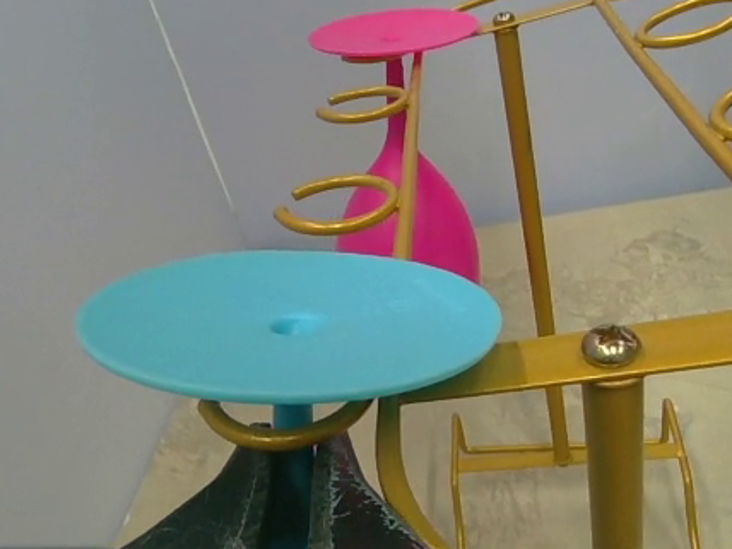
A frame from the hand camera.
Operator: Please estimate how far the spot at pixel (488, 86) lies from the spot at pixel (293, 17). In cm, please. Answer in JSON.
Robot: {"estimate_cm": 23.3}
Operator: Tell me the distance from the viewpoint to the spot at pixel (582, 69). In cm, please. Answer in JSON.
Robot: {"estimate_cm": 76.0}
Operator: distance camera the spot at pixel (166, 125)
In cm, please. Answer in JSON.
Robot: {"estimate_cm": 76.8}
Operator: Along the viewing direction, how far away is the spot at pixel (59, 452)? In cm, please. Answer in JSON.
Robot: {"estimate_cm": 49.7}
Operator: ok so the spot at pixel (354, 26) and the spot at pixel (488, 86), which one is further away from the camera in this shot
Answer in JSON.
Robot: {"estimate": "spot at pixel (488, 86)"}
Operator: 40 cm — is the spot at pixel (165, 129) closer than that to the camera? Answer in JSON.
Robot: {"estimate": false}
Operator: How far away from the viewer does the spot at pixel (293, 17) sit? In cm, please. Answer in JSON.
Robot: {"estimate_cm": 76.8}
